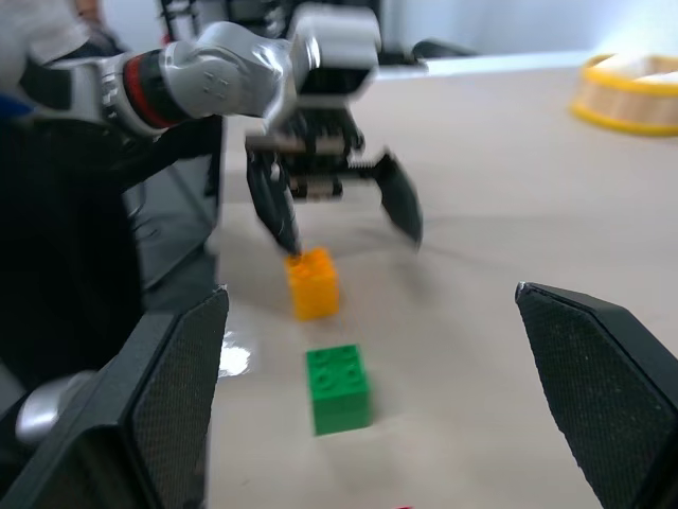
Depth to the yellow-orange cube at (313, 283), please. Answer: about 27.2 cm
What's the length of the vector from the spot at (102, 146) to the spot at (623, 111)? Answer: about 59.7 cm
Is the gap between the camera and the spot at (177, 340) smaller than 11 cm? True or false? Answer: true
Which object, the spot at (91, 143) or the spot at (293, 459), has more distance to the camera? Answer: the spot at (91, 143)
